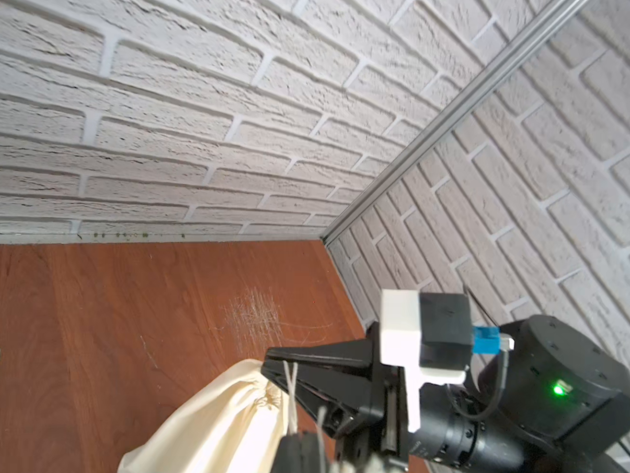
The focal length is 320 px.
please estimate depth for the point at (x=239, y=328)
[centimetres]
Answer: Roughly 57.7 centimetres from the viewpoint.
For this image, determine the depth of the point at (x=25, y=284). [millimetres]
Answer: Looks like 417 millimetres.
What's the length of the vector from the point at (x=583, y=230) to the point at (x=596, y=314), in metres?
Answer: Roughly 0.130 metres.
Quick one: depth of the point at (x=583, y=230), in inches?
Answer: The depth is 21.6 inches.
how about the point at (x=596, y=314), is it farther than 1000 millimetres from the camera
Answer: no
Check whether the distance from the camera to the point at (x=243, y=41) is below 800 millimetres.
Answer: yes
